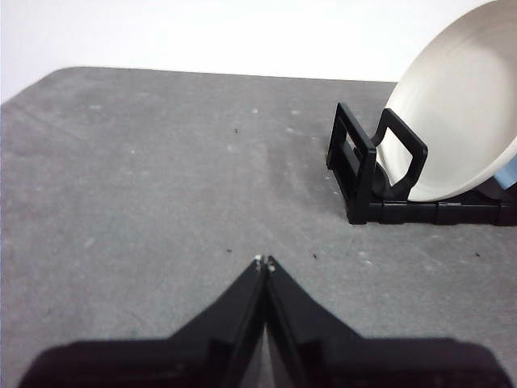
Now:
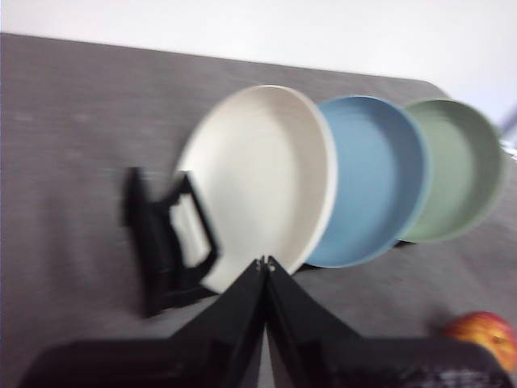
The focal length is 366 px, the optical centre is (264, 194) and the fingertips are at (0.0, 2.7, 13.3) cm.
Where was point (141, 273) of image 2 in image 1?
[346, 195]
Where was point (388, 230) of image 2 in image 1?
out of view
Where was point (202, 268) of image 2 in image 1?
[407, 177]
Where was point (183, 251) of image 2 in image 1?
[388, 176]
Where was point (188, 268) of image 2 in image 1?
[393, 185]
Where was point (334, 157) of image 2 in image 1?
out of view
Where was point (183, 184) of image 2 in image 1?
[386, 116]
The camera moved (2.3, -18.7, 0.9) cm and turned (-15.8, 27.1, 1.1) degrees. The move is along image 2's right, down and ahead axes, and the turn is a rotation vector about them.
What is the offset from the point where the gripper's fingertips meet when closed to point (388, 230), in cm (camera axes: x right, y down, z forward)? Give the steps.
Same point in image 1: out of view, so can't triangulate
Estimated depth ≈ 37.0 cm
Right of the camera = (x - centre x) · depth / focal length = (388 - 264) · 37.0 / 366 = 12.5 cm
Down from the camera = (y - centre y) · depth / focal length = (230 - 194) · 37.0 / 366 = 3.6 cm
Offset = (right, down, depth) - fingertips = (12.5, 3.6, 37.0) - (0.0, 2.7, 13.3) = (12.5, 0.9, 23.7) cm
Between the fingers? no
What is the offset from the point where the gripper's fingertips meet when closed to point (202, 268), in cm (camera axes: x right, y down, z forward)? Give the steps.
Same point in image 1: (407, 177)
Lens distortion: small
Without the rotation = (407, 177) rotated by (15.8, -27.1, -1.1) degrees = (227, 74)
Shift in y = 74 - 268 = -194 px
Pixels from centre = 74 - 194 = -120 px
Depth = (focal length · move down - pixels from centre · move ahead) / shift = (366 · (-18.7) - (-120) · 0.9) / (-194) = (-6844.2 - (-108)) / (-194) = -6736.2 / (-194) = 34.7 cm
Right of the camera = (x - centre x) · depth / focal length = (202 - 264) · 34.7 / 366 = -5.9 cm
Down from the camera = (y - centre y) · depth / focal length = (268 - 194) · 34.7 / 366 = 7.0 cm
Offset = (right, down, depth) - fingertips = (-5.9, 7.0, 34.7) - (0.0, 2.7, 13.3) = (-5.9, 4.3, 21.4) cm
Between the fingers? no
